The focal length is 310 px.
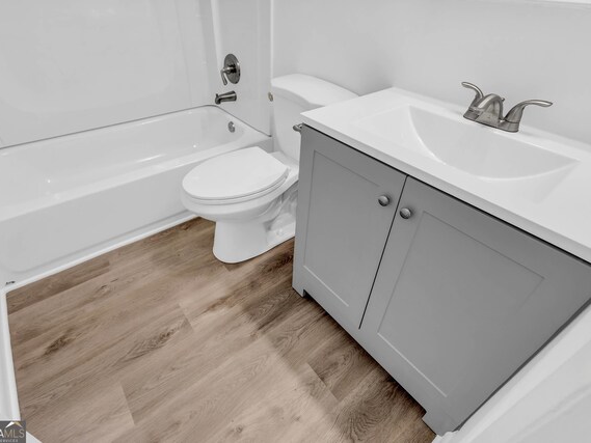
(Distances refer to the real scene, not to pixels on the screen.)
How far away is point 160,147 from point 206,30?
83 centimetres

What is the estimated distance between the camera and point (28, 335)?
1217 millimetres

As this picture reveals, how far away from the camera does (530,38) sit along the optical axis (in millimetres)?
832

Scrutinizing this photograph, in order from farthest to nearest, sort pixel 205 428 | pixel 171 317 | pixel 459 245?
1. pixel 171 317
2. pixel 205 428
3. pixel 459 245

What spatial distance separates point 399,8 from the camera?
1049 millimetres

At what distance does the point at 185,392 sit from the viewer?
109 centimetres

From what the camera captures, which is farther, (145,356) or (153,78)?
(153,78)

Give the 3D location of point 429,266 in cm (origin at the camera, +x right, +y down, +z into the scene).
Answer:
(34, 11, 77)

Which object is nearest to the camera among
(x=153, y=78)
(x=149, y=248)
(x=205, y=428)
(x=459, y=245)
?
(x=459, y=245)

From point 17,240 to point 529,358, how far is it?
1826 mm

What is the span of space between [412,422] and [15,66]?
2.39 meters

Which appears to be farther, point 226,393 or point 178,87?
point 178,87

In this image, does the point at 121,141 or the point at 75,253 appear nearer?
the point at 75,253

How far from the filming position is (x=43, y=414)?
1.01 metres

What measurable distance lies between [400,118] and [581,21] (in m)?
0.46

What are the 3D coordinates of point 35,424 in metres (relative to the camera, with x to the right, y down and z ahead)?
(-0.84, 0.66, 0.99)

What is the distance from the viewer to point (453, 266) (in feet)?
2.36

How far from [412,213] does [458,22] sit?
2.15ft

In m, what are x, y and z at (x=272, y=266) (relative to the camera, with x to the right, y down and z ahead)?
(-0.12, 0.23, 1.57)

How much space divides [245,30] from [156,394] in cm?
175

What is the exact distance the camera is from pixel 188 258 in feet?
5.22

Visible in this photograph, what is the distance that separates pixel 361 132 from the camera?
2.70 ft

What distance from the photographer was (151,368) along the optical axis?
3.76 ft
